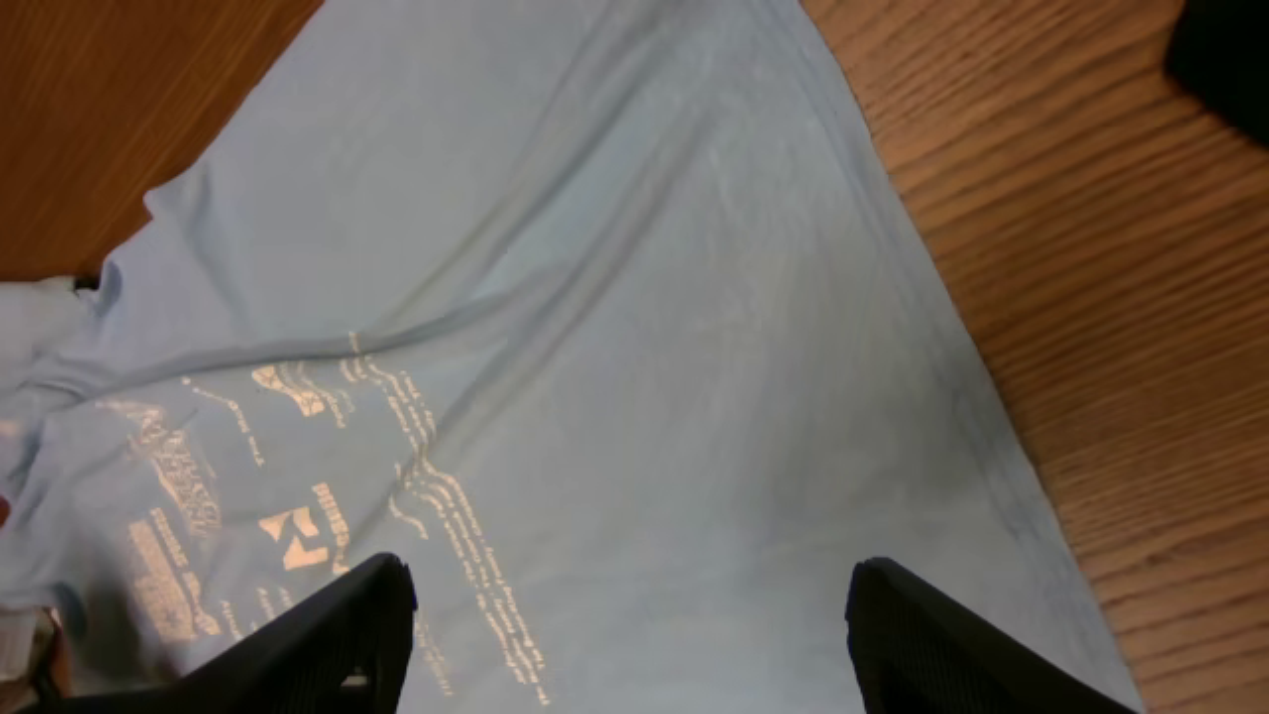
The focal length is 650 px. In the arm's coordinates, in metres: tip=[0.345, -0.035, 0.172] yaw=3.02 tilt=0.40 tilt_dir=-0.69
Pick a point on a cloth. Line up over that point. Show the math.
Cloth: at (522, 334)
Spot straight below the gripper: (782, 352)
Gap right in the picture ~ -0.121 m
Gap up in the picture ~ -0.002 m
Picture right, in the arm's axes = (cos(yaw), sin(yaw)) = (cos(3.02), sin(3.02)) = (-0.993, 0.121)
Picture up, in the arm's axes = (-sin(yaw), cos(yaw)) = (-0.121, -0.993)
Move = gap right * picture right + gap up * picture up = -0.121 * (-0.993, 0.121) + (-0.002) * (-0.121, -0.993) = (0.120, -0.013) m
New position = tip + move = (0.345, -0.035) + (0.120, -0.013) = (0.465, -0.048) m
Length of the move = sqrt(0.120**2 + (-0.013)**2) = 0.121 m
Lined up before moving (within 0.02 m)? 0.121 >= 0.02, so no
